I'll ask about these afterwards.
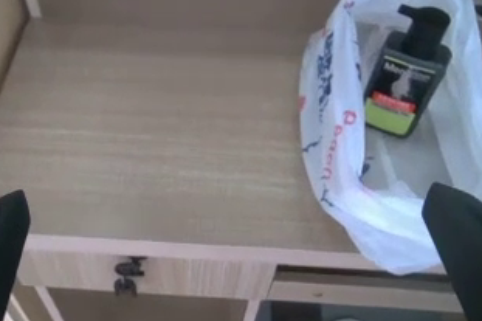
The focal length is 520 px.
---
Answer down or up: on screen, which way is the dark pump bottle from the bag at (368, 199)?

Up.

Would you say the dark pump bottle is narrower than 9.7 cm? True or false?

True.

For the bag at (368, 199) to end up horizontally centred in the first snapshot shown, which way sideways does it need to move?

Left.

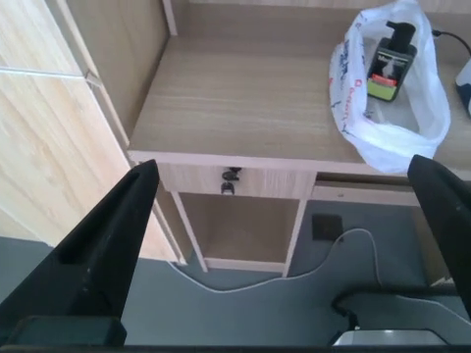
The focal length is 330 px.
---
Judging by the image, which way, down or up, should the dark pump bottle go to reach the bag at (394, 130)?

Down.

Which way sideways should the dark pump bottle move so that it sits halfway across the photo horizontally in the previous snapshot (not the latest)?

Left.

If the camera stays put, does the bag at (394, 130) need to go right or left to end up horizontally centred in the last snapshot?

Left.

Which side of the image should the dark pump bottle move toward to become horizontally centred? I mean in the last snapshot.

Left.

